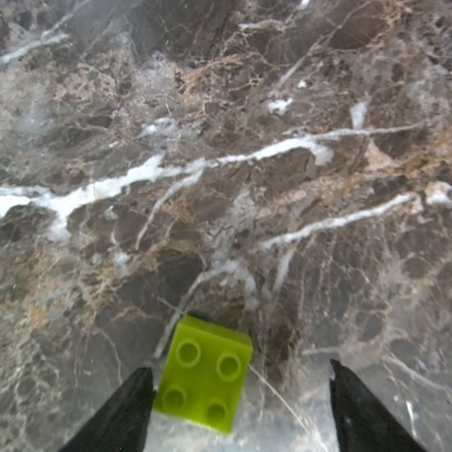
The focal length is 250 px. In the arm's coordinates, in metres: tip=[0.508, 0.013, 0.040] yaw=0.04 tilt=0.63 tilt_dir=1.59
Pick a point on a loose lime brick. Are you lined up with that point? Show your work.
Loose lime brick: pixel (204, 385)
Spot straight below the gripper: (241, 374)
Offset right in the picture ~ -0.013 m
Offset up in the picture ~ -0.003 m
Picture right, in the arm's axes = (cos(yaw), sin(yaw)) = (cos(0.04), sin(0.04)) = (0.999, 0.040)
Picture up, in the arm's axes = (-sin(yaw), cos(yaw)) = (-0.040, 0.999)
Move = offset right * picture right + offset up * picture up = -0.013 * (0.999, 0.040) + (-0.003) * (-0.040, 0.999) = (-0.013, -0.004) m
New position = tip + move = (0.508, 0.013) + (-0.013, -0.004) = (0.495, 0.009) m
Distance to move = sqrt((-0.013)**2 + (-0.004)**2) = 0.014 m
Lined up (within 0.02 m)? 0.014 < 0.02, so yes
